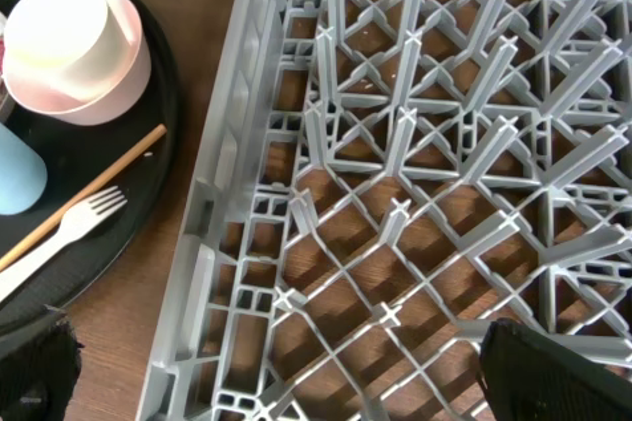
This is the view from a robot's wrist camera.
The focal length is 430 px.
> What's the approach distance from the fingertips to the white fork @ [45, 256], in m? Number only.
0.206
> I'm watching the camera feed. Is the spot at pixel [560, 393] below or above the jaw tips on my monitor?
below
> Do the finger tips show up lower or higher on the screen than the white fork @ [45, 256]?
lower
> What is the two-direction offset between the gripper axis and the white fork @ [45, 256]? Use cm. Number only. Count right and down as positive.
(-18.4, 12.2)
